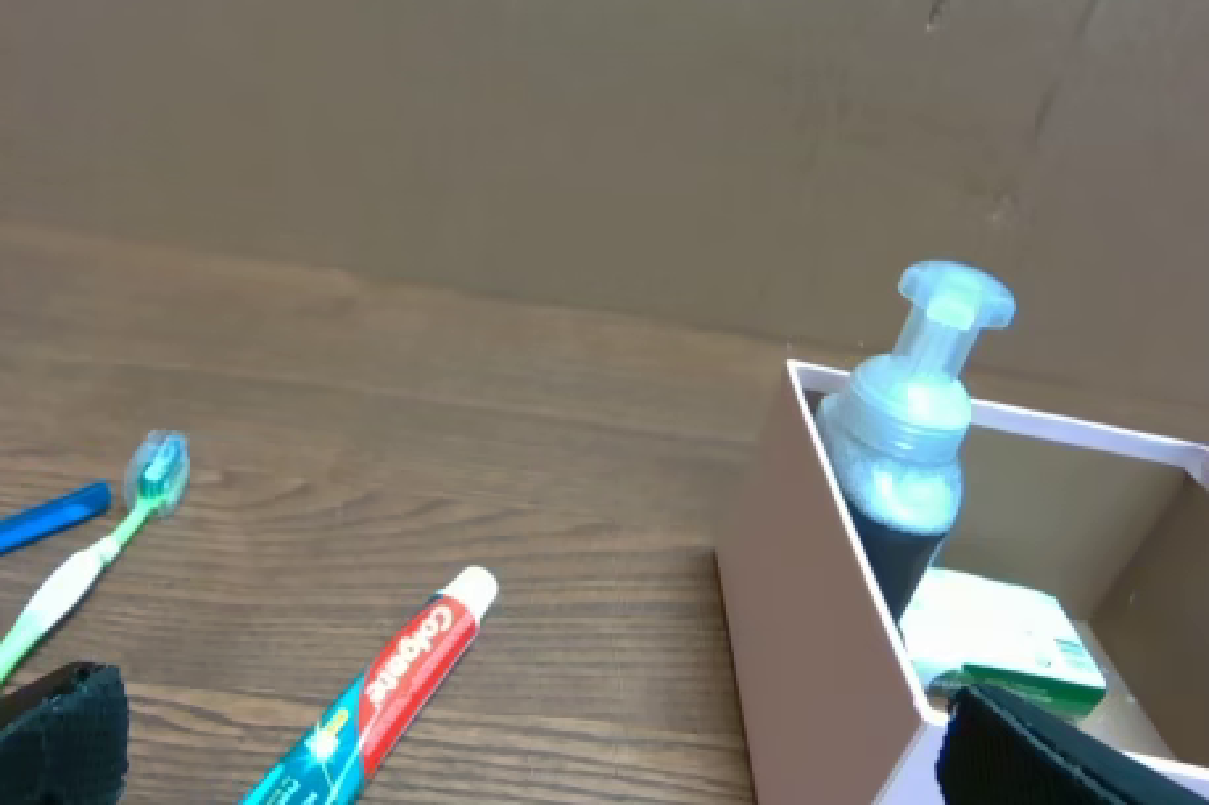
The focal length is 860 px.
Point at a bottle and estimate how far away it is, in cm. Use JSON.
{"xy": [893, 423], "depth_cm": 27.8}
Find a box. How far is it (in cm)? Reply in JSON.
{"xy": [1112, 515], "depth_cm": 37.2}
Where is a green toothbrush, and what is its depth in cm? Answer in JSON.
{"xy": [154, 484], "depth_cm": 34.7}
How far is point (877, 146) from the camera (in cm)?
56.3
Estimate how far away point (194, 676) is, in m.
0.29
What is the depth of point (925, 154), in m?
0.57
